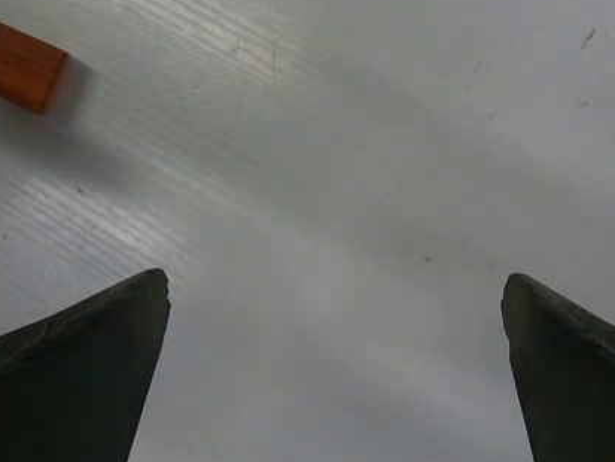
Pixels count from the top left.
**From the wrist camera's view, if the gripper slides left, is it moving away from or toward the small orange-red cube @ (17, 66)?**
toward

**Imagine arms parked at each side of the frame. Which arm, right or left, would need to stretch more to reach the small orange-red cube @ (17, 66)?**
right

